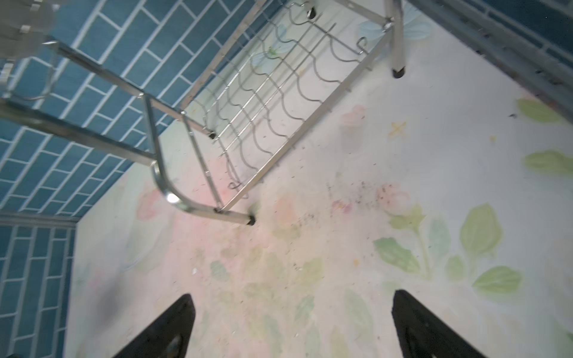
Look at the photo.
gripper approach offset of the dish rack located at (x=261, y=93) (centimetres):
39.3
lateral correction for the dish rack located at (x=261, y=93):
left
